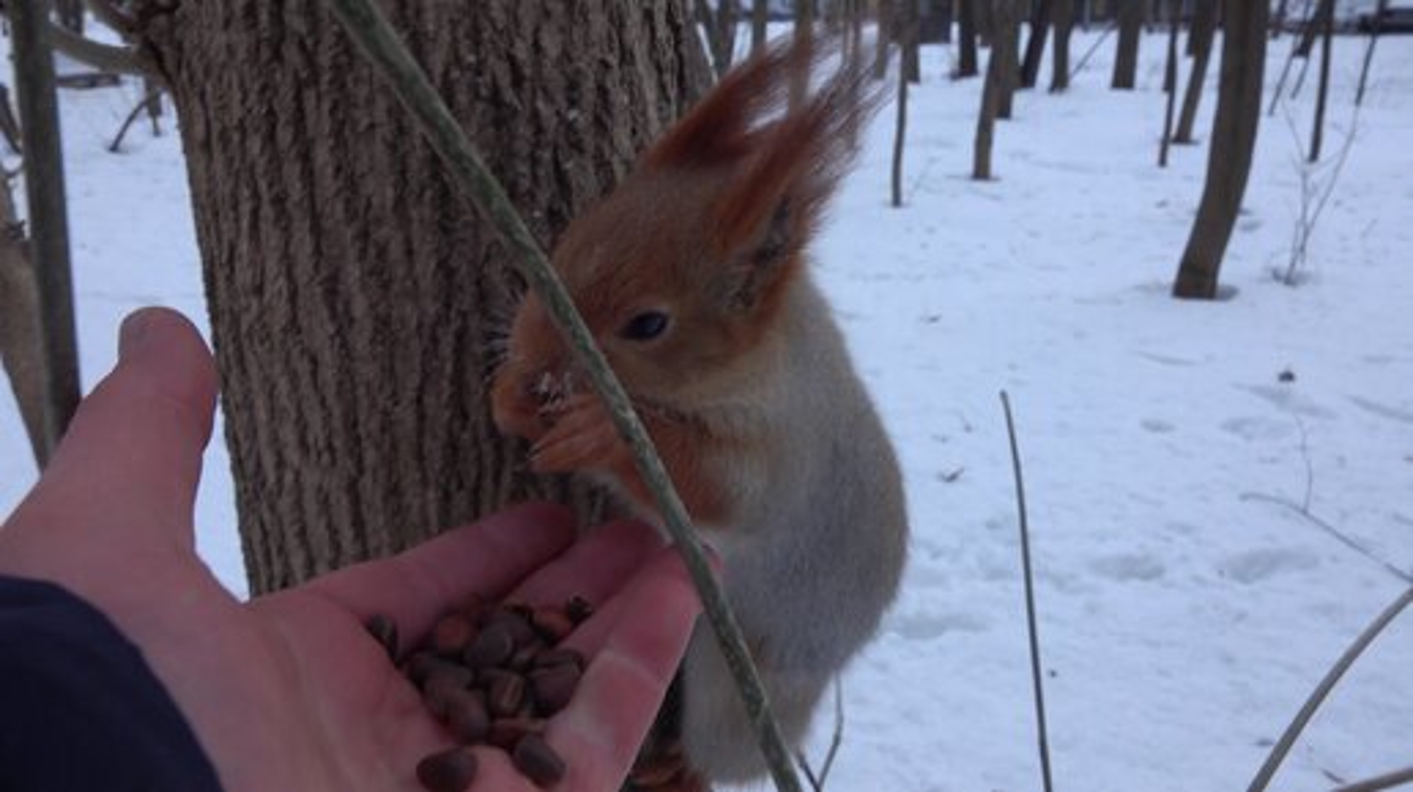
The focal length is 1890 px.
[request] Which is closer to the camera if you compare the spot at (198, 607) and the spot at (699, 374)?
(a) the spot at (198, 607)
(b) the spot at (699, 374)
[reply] a
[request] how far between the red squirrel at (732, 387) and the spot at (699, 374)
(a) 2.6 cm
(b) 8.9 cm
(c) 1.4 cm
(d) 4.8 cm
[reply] c
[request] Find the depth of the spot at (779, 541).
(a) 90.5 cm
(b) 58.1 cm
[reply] b
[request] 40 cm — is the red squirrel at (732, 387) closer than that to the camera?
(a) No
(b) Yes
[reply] a
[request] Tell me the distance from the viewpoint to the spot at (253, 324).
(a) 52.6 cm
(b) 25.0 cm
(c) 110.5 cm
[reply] a
